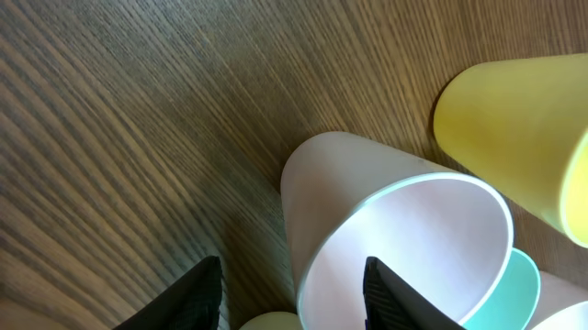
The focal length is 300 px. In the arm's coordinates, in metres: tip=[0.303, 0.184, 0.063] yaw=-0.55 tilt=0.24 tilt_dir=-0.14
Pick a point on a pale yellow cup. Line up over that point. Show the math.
Pale yellow cup: pixel (511, 119)
Where the gripper would land: (291, 271)
Offset right in the image ~ 0.094 m
Offset up in the image ~ 0.041 m
Image right, in the arm's axes = (cos(yaw), sin(yaw)) = (cos(-0.55), sin(-0.55)) = (0.853, -0.523)
Image up, in the arm's axes = (-sin(yaw), cos(yaw)) = (0.523, 0.853)
Move = offset right * image right + offset up * image up = 0.094 * (0.853, -0.523) + 0.041 * (0.523, 0.853) = (0.102, -0.014) m
Goal = tip + move = (0.303, 0.184) + (0.102, -0.014) = (0.405, 0.170) m
Distance to move = sqrt(0.102**2 + (-0.014)**2) = 0.103 m
Lined up before the move (within 0.02 m)? 0.103 >= 0.02, so no
